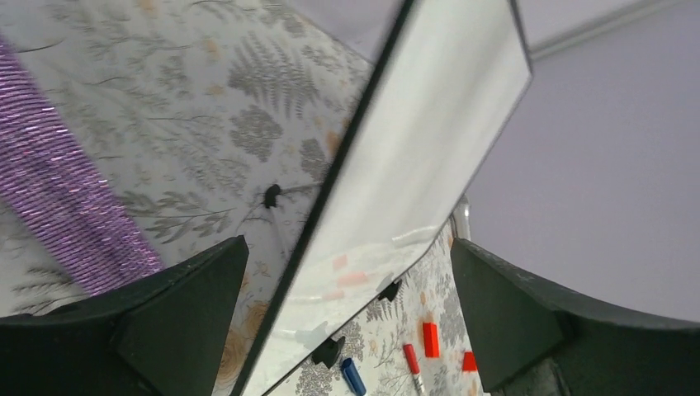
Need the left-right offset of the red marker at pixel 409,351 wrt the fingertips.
Right: 0.081m.
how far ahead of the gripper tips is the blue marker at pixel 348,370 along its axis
0.018m.
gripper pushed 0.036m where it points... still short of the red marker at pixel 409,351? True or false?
True.
